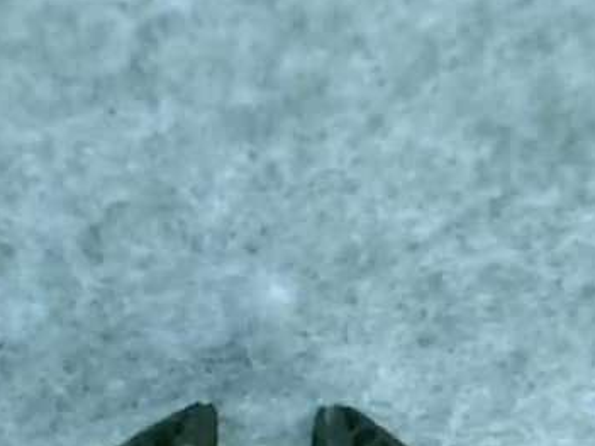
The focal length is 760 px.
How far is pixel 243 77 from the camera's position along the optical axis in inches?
3.95

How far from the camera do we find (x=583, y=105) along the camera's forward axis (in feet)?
0.34

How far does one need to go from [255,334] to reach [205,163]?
0.090ft

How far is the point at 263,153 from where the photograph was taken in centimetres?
10.4

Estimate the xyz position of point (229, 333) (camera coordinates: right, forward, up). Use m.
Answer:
(-0.010, 0.114, -0.017)

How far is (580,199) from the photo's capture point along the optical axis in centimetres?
10.8

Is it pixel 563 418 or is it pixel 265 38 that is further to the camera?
pixel 563 418

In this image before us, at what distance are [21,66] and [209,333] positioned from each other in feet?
0.15

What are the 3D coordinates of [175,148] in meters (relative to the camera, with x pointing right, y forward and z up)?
(-0.016, 0.103, 0.010)

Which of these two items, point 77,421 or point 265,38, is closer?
point 265,38

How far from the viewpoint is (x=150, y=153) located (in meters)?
0.10

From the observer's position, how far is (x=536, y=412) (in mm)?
121

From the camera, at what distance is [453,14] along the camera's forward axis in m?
0.10

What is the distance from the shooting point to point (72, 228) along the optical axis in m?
0.11

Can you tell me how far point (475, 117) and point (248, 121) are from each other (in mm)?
30

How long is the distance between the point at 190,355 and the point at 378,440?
0.03 meters

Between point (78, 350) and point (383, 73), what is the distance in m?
0.06

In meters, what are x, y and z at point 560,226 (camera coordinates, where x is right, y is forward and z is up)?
(0.037, 0.110, -0.001)

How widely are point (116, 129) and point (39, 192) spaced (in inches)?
0.57

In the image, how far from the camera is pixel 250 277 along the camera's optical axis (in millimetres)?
110
